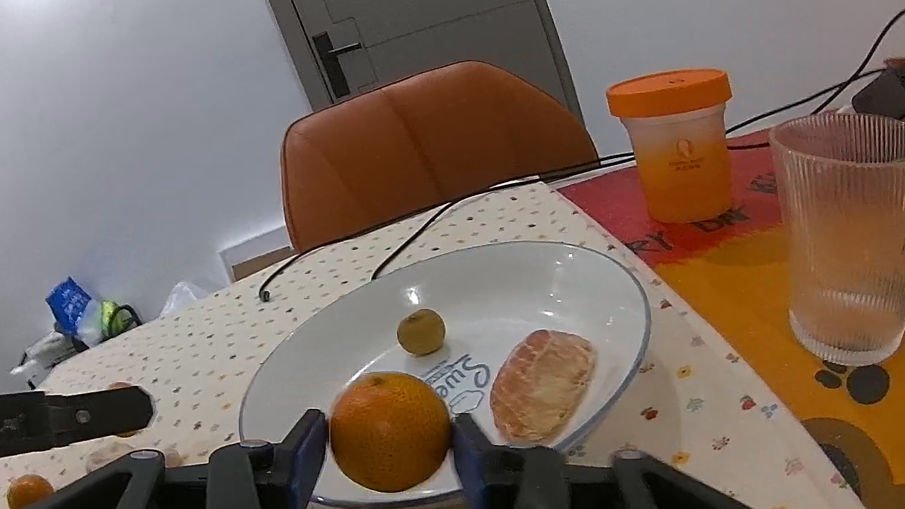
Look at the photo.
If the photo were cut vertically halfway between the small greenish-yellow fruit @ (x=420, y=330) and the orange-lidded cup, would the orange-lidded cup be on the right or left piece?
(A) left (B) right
(B)
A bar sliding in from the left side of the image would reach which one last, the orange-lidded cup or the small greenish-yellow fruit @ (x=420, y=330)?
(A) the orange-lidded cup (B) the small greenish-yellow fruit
(A)
